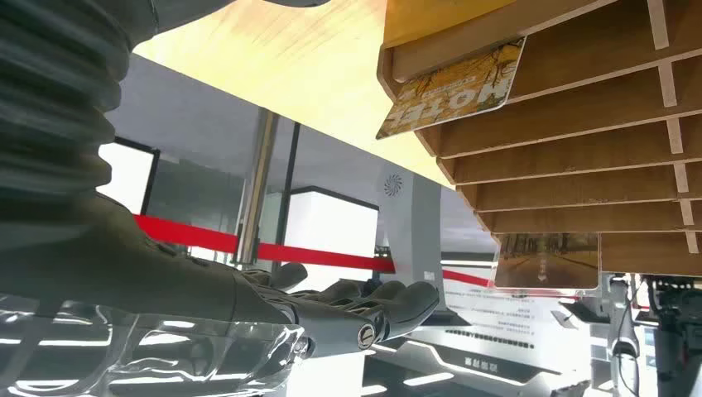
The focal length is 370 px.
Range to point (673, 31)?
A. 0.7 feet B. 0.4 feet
B

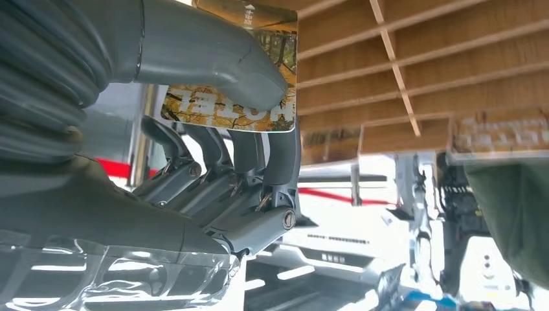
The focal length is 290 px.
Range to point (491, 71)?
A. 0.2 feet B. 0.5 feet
B

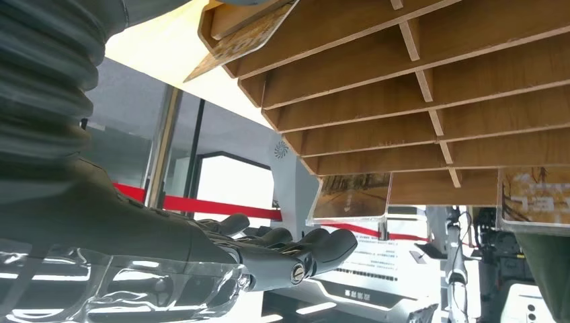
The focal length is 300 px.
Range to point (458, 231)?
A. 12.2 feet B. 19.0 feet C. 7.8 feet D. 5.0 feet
D

